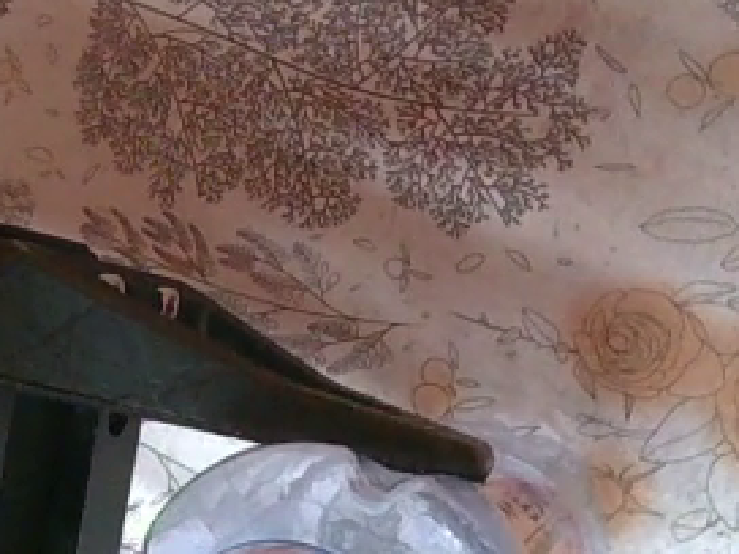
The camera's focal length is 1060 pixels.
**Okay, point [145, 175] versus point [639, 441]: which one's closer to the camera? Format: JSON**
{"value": "point [639, 441]"}

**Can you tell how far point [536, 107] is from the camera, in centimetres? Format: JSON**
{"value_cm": 28.1}

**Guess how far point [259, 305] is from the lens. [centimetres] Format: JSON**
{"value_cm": 30.2}

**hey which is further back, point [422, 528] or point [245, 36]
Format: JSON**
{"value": "point [245, 36]"}

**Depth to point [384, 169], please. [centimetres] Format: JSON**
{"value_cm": 29.3}

